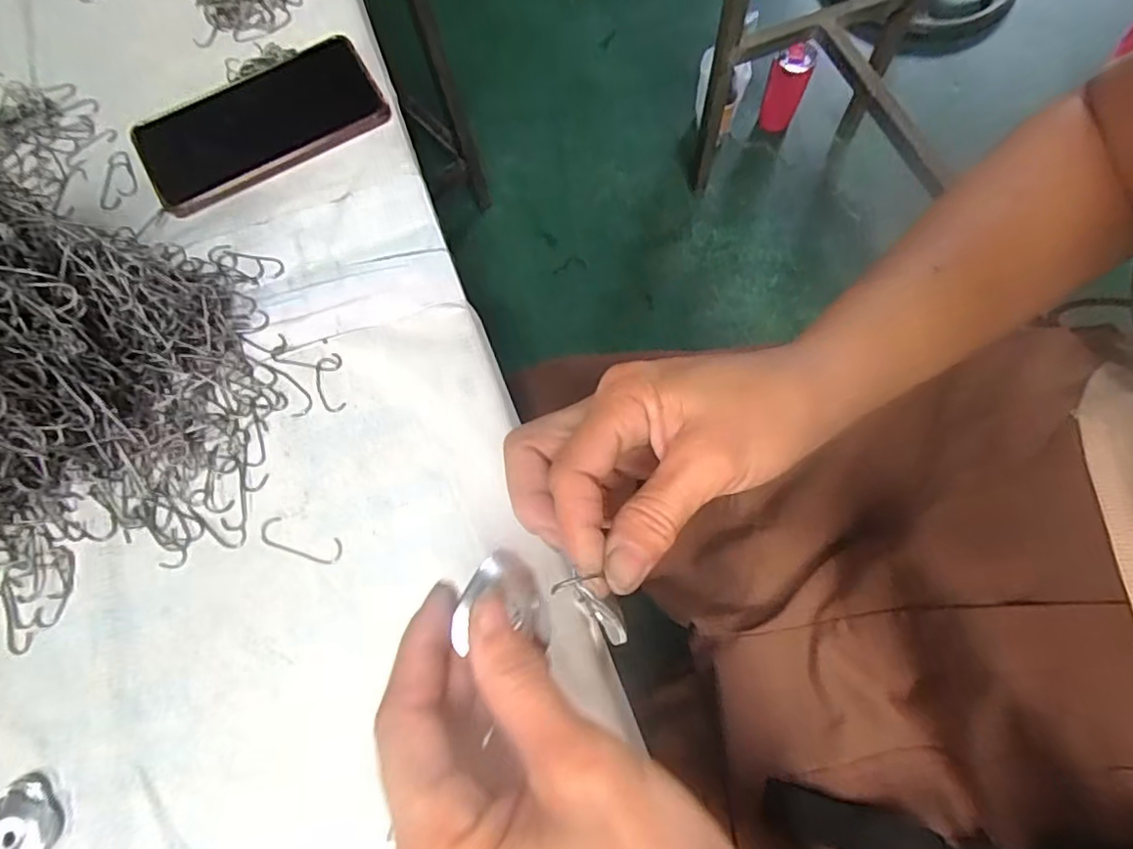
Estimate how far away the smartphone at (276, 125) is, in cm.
43.3
